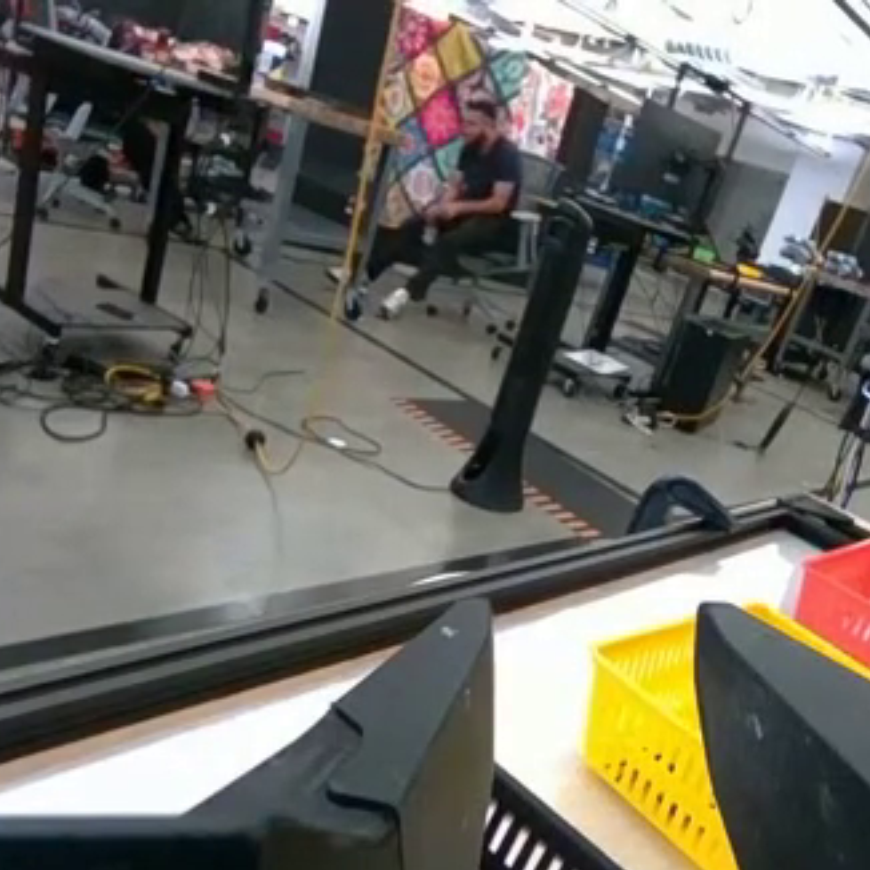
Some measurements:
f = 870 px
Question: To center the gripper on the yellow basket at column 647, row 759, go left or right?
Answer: right

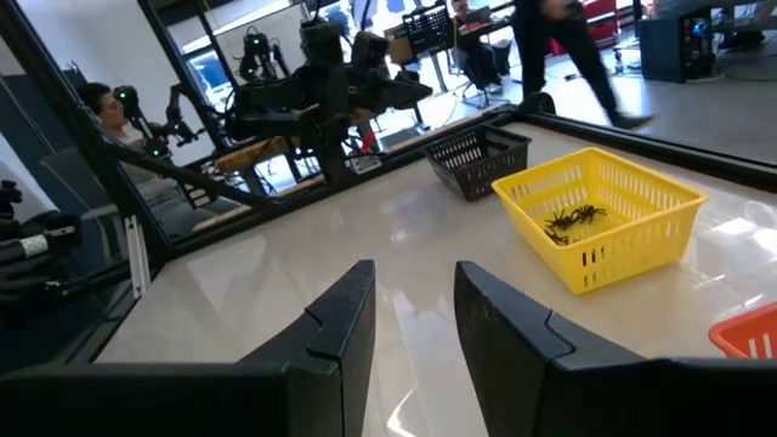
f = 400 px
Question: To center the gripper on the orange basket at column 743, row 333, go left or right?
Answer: right

